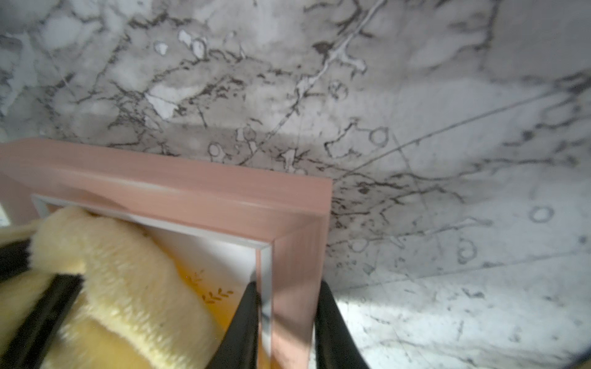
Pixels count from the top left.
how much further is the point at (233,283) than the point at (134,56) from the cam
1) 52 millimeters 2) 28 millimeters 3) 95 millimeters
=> 2
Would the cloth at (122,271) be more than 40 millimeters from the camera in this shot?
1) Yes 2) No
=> 1
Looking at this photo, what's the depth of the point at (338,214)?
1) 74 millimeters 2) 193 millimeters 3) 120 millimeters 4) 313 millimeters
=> 1
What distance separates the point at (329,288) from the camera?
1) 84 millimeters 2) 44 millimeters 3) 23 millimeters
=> 1
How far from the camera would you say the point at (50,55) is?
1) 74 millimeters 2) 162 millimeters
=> 1
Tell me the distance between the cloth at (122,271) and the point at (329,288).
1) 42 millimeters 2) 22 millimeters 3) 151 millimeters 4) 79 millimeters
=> 4
